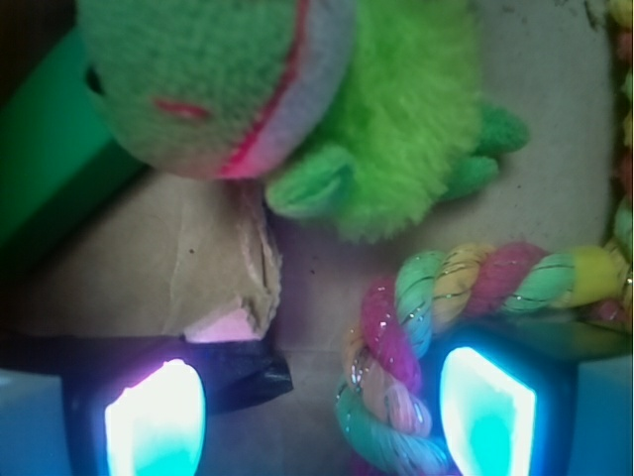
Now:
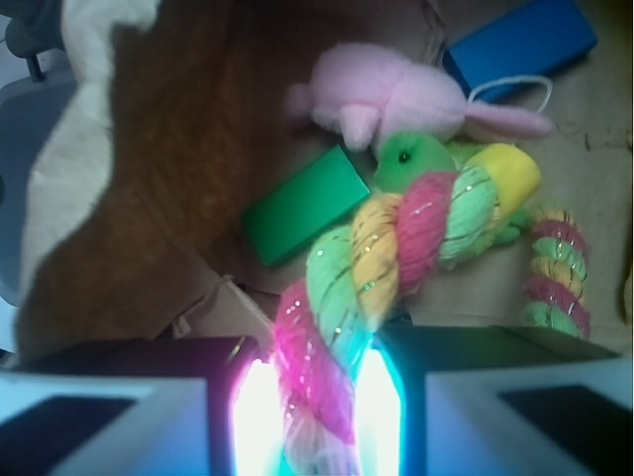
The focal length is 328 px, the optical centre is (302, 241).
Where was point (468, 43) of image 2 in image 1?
out of view
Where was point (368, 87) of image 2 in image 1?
out of view
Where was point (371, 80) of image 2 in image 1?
out of view
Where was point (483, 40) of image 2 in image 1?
out of view
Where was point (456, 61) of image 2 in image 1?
out of view
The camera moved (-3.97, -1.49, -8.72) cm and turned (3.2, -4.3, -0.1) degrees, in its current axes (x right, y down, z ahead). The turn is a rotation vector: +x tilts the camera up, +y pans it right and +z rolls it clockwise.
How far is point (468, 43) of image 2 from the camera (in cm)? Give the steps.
Same point in image 1: out of view, so can't triangulate
Estimated depth ≈ 14.5 cm
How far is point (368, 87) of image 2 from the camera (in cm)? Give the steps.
Same point in image 1: out of view, so can't triangulate
Estimated depth ≈ 13.2 cm
